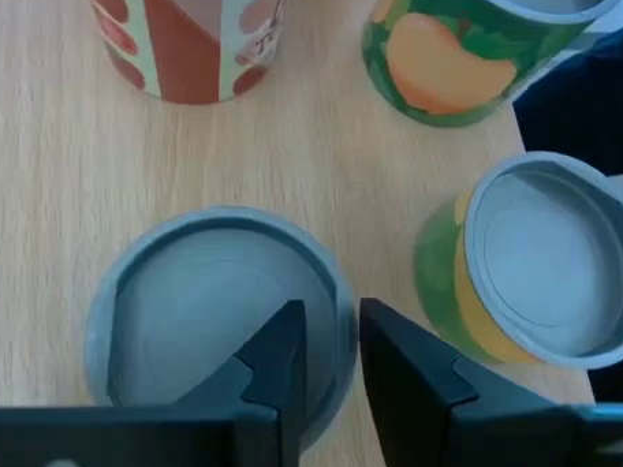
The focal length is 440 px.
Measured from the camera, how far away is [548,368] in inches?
6.00

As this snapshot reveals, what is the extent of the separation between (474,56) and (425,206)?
50 millimetres

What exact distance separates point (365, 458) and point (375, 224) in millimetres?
74

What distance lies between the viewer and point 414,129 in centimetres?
16.6

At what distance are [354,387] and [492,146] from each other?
103mm

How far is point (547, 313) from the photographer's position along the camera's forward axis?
0.125 meters

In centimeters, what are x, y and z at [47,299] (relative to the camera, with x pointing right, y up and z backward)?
(-7.7, -1.9, -12.4)

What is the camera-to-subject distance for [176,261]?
118mm

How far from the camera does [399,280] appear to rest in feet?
0.491

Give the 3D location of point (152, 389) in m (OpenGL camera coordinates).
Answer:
(-0.041, -0.040, -0.110)

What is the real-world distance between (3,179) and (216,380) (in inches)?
4.29

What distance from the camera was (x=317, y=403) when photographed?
111 millimetres

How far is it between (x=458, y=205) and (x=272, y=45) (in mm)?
81

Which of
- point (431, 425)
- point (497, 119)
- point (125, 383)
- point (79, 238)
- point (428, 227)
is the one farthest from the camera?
point (497, 119)

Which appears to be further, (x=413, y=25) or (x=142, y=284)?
(x=413, y=25)

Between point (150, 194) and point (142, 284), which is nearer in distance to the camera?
point (142, 284)

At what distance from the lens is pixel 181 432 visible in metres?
0.035

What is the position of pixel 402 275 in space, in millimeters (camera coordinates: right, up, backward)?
(30, -14, -150)

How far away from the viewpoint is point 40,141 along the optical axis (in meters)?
0.135

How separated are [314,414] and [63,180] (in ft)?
0.334

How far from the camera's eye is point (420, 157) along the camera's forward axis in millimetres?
163

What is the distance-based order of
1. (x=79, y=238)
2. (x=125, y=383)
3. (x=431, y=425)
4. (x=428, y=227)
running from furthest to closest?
(x=428, y=227) → (x=79, y=238) → (x=125, y=383) → (x=431, y=425)
